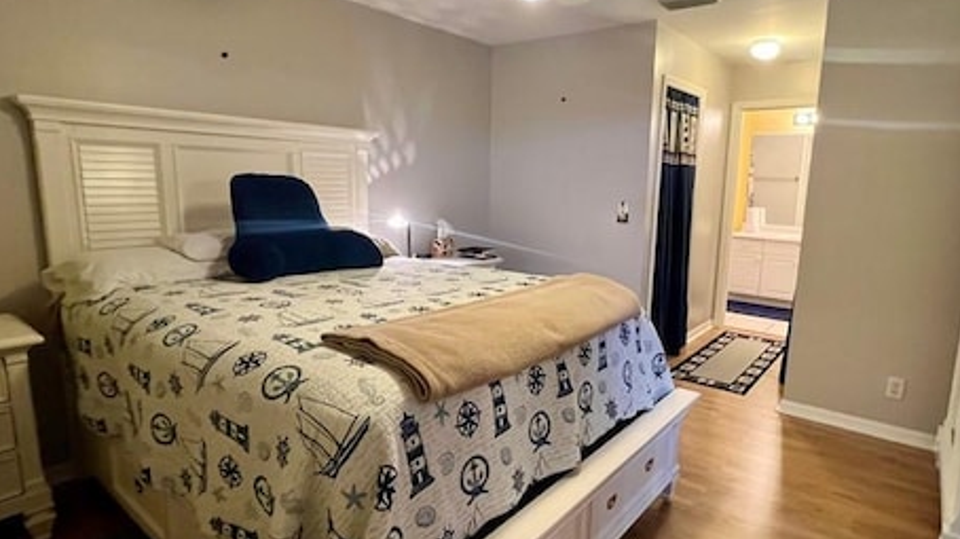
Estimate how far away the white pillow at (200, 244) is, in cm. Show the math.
Edge pixels: (156, 243), (233, 243)
Real size ≈ 33.4 cm
Size in the image = 233 - 156 = 77 px
Focal length ≈ 550 px
Depth = focal length * real size / size in the image = 550 * 33.4 / 77 = 238.6 cm
